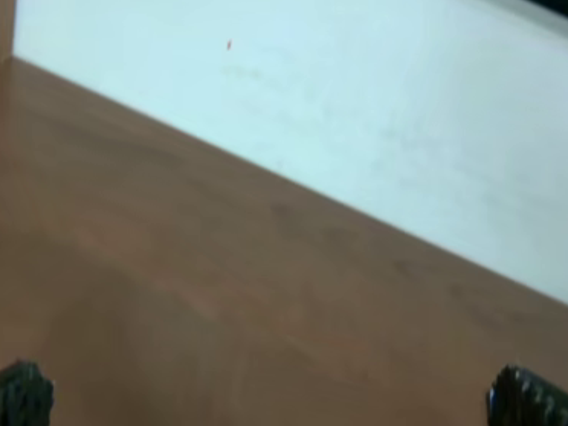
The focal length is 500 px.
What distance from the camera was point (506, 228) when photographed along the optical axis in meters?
0.79

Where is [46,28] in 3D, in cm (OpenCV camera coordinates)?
(-35.6, -27.7, 73.4)

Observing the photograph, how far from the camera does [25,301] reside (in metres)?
0.46

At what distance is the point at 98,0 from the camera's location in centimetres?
70.3

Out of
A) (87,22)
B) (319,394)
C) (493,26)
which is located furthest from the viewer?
(87,22)

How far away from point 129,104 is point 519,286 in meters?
0.70

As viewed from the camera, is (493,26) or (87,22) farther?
(87,22)

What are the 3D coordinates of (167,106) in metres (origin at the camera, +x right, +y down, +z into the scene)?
(-0.182, -0.167, 0.771)

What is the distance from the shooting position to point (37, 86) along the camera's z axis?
75.6cm

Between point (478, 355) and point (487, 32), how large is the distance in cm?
41.9

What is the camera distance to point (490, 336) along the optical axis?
68.4 centimetres

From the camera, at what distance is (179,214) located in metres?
0.64

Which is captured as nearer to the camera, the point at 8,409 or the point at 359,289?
the point at 8,409

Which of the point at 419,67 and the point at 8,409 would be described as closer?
the point at 8,409

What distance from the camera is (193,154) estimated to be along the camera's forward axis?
0.77 metres

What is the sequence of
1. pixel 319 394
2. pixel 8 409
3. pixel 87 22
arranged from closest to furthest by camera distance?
pixel 8 409, pixel 319 394, pixel 87 22

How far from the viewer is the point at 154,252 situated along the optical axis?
57.1 centimetres

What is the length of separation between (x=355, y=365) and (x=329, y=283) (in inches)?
4.85

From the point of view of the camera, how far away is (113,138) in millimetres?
721

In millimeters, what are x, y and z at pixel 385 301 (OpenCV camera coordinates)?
(134, 117, 658)

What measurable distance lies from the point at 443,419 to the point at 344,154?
1.299 feet

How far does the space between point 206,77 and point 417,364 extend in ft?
1.61

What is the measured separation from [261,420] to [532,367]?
41.0cm
